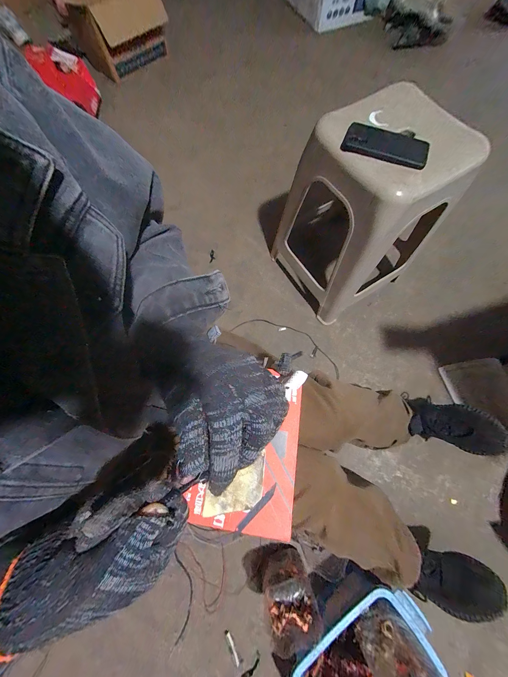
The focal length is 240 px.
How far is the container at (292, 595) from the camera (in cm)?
56.8
